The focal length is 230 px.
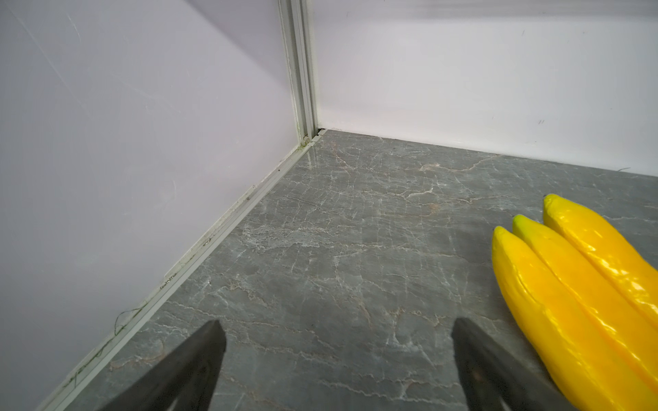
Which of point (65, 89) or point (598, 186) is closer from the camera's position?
point (65, 89)

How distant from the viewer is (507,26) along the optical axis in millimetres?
311

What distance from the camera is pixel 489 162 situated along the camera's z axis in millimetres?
353

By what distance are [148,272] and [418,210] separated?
1.089 feet

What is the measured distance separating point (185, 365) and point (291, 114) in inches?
17.41

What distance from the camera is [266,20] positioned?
1.184 ft

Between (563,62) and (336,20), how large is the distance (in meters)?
0.329

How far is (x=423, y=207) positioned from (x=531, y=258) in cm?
13.6

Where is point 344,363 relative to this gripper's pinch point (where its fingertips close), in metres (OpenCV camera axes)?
(0.011, 0.064, 0.082)

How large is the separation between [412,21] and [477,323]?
15.06 inches

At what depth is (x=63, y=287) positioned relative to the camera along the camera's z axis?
8.11 inches

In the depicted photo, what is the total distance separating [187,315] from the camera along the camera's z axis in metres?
0.211

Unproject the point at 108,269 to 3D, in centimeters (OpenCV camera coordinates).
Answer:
(-22.6, 6.4, 23.4)

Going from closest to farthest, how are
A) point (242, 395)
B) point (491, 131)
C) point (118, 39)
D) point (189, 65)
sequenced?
point (242, 395) → point (118, 39) → point (189, 65) → point (491, 131)

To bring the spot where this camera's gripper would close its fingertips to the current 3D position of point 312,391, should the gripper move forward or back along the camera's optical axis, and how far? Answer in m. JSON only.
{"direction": "forward", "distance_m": 0.071}

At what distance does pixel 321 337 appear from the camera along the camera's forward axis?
0.626 ft

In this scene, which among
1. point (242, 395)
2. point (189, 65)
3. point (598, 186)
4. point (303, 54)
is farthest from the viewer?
point (303, 54)

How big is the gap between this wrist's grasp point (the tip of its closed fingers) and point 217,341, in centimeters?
4.4

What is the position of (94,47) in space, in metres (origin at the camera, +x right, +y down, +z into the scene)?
(-0.203, -0.123, 0.197)

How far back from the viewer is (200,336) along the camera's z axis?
8.1cm

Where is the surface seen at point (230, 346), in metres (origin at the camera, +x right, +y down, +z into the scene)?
(-0.083, 0.111, 0.190)

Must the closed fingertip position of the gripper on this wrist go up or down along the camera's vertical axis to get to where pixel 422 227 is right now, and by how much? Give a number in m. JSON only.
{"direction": "up", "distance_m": 0.024}

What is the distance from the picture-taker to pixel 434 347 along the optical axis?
18.0 centimetres

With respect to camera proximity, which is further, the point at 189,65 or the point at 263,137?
the point at 263,137

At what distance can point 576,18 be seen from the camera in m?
0.283

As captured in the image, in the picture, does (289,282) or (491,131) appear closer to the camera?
(289,282)

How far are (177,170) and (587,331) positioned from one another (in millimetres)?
387
